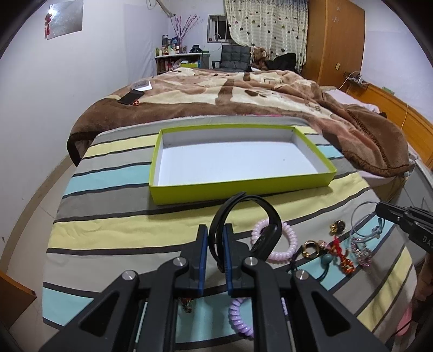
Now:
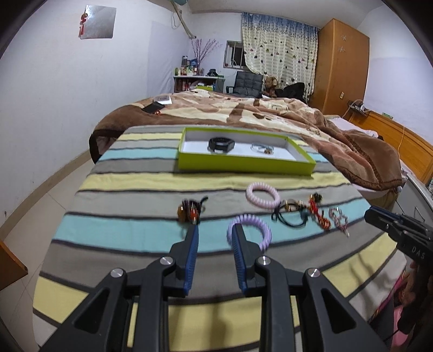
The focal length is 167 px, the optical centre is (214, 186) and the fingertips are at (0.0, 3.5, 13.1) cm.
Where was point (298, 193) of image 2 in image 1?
[316, 223]
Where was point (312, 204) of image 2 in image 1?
[335, 239]
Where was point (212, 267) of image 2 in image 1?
out of view
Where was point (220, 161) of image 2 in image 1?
[210, 190]
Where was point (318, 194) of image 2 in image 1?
[341, 221]
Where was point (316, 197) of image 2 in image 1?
[339, 226]
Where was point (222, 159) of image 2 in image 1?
[213, 187]
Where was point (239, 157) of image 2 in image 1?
[238, 182]
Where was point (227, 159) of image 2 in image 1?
[220, 186]
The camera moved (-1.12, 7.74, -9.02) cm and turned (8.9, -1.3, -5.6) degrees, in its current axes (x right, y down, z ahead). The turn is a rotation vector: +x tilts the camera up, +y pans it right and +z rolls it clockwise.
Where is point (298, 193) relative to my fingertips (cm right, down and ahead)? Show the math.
In image 1: (316, 223)
Lens distortion: too large to triangulate
Depth by eye ≈ 26.4 cm
Right of the camera ≈ 14.6 cm
Down from the camera ≈ 1.3 cm
Offset = (right, down, depth) − fingertips = (14.6, 1.3, 26.4) − (0.0, 3.5, 13.1) = (14.6, -2.2, 13.3) cm
Between the fingers? no
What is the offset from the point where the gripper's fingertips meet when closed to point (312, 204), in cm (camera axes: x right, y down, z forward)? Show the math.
In image 1: (335, 239)
Lens distortion: too large to triangulate
Depth by eye ≈ 22.5 cm
Right of the camera ≈ 15.3 cm
Down from the camera ≈ 2.8 cm
Offset = (right, down, depth) − fingertips = (15.3, 2.8, 22.5) − (0.0, 3.5, 13.1) = (15.3, -0.7, 9.4) cm
Between the fingers? no
